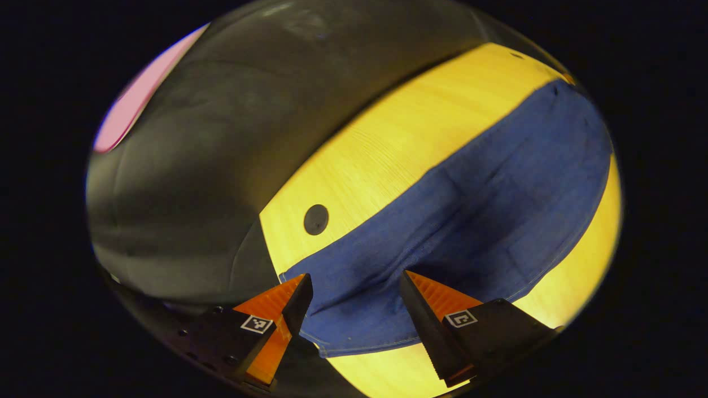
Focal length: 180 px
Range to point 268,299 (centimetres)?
Maybe 9.0 cm.

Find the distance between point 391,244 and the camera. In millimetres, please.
182 mm.

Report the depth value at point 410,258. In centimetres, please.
The camera is 16.6 cm from point 410,258.

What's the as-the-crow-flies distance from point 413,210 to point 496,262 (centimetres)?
approx 11.1 cm

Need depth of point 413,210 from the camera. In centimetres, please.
About 18.3 cm.

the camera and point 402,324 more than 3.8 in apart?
yes

